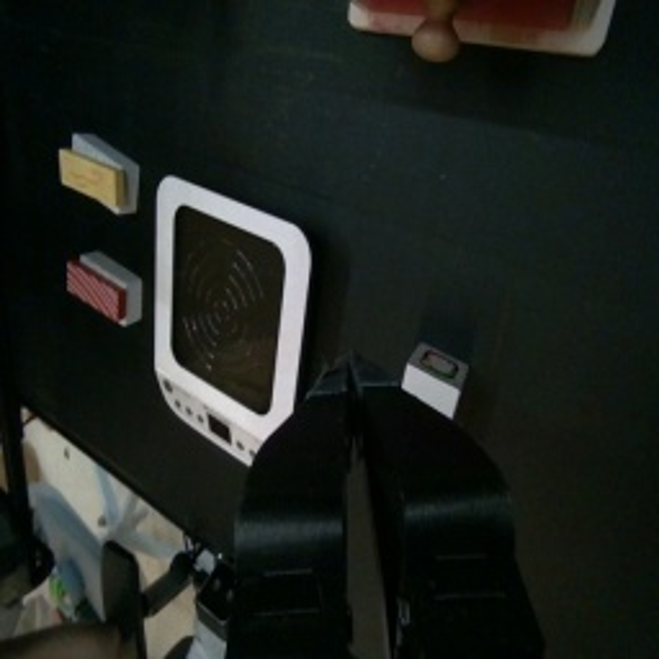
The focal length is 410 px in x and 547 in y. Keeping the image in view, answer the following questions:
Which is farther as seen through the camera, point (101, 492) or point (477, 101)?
point (101, 492)

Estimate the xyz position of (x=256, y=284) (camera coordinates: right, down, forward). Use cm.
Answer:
(-5.8, -2.5, 31.1)

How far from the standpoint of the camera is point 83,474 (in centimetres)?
144.3

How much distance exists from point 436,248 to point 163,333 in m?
0.25

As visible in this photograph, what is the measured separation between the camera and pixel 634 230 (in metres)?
0.22

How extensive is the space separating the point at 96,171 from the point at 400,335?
11.49 inches

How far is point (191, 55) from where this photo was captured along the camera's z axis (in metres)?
0.33

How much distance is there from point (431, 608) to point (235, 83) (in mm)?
325

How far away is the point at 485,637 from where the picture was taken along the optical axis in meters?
0.06

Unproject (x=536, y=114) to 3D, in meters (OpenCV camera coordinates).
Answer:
(0.119, -0.093, 0.233)

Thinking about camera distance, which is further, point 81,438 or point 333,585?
point 81,438

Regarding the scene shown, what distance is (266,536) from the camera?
71mm

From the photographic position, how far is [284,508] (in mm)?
72

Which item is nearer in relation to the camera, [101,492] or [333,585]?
[333,585]

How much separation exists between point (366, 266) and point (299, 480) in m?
0.23

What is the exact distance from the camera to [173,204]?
0.33 metres

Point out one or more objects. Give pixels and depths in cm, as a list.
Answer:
- white tray (232,310): 32.7 cm
- small red block (106,287): 38.6 cm
- bench (490,207): 25.4 cm
- sushi roll (433,377): 25.7 cm

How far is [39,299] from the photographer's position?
20.12 inches
